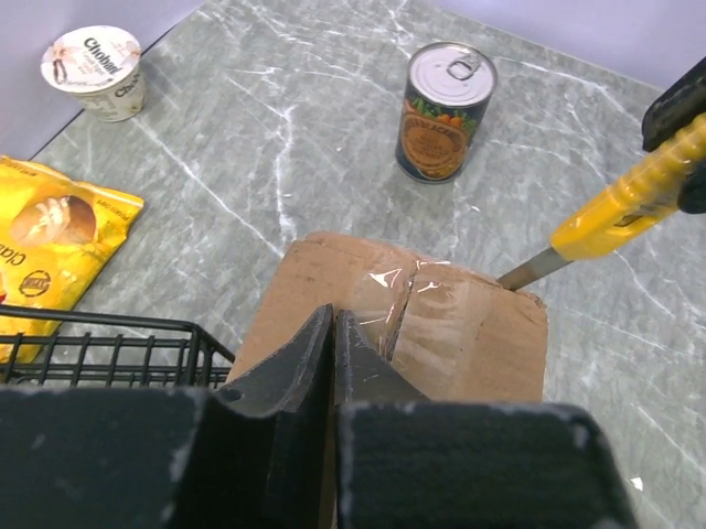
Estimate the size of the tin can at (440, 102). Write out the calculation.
True size ≈ 12.3 cm
Edges: (410, 176), (464, 45)
Apparent size = √((464 - 410)² + (176 - 45)²) = 142 px
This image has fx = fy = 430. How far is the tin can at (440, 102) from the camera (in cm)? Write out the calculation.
Distance from the camera = focal length · true size / apparent size = 430 · 12.3 / 142 = 37.2 cm
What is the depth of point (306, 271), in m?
0.160
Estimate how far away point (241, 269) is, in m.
0.397
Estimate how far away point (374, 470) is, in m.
0.031
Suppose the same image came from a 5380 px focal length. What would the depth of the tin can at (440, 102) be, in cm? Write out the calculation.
Distance from the camera = focal length · true size / apparent size = 5380 · 12.3 / 142 = 466.0 cm
